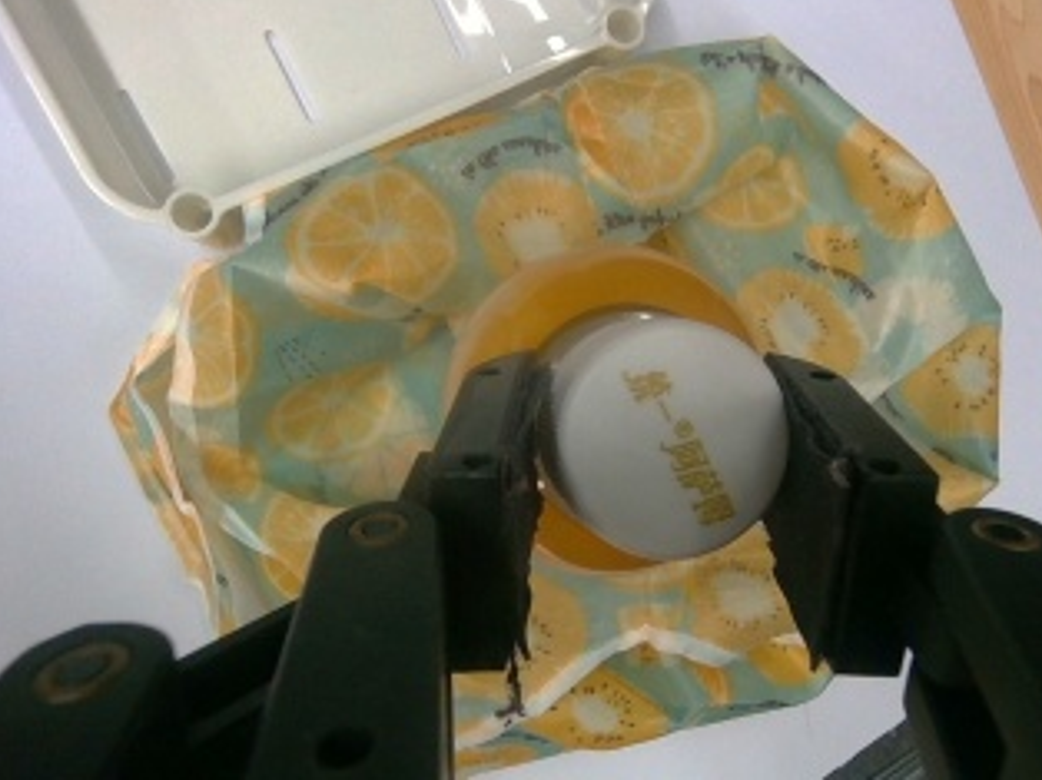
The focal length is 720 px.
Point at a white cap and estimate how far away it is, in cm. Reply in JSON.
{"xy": [655, 436], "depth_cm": 8.9}
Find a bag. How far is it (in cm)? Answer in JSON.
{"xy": [376, 234], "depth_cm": 20.3}
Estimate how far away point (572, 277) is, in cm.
13.2
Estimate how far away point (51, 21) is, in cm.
24.4
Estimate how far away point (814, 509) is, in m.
0.08
